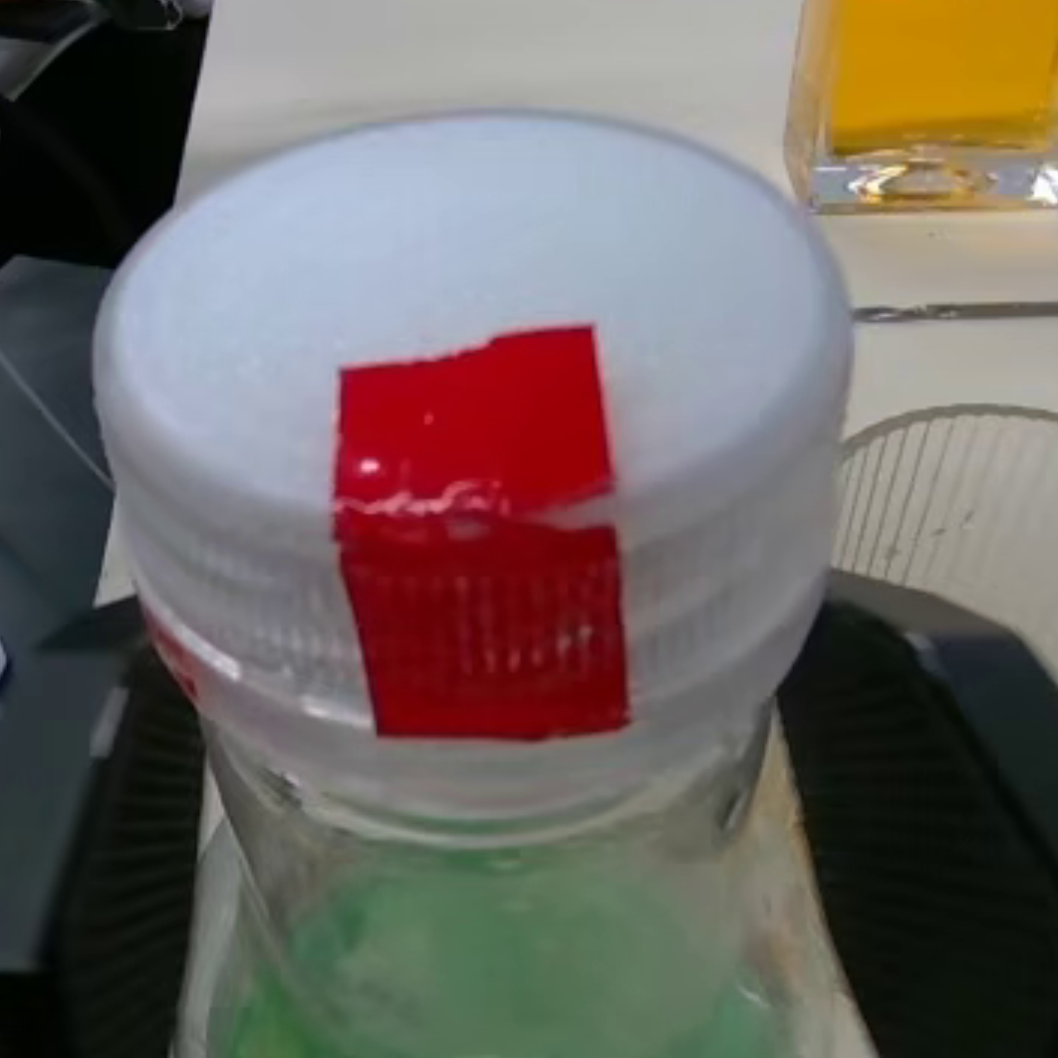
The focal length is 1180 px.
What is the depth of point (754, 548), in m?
0.062
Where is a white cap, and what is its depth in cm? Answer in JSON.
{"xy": [419, 237], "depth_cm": 7.2}
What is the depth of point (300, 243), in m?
0.073
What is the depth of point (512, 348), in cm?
6.4
